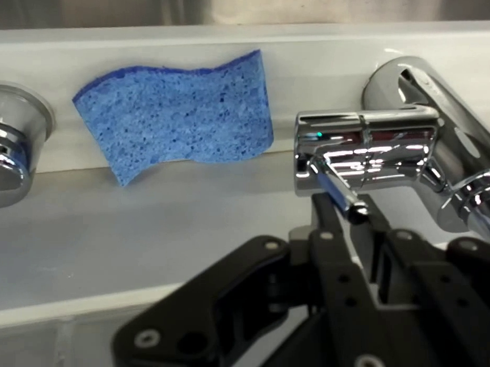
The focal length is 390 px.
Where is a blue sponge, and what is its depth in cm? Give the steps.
Position in the image: (164, 114)
Edge pixels: (92, 133), (266, 95)
Size in the image = √((266 - 92)² + (133 - 95)²) = 178 px
Physical size ≈ 10.3 cm
Depth = focal length × physical size / size in the image = 390 × 10.3 / 178 = 22.6 cm
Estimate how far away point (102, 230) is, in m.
0.235
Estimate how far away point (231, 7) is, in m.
0.290
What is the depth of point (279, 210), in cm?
25.7
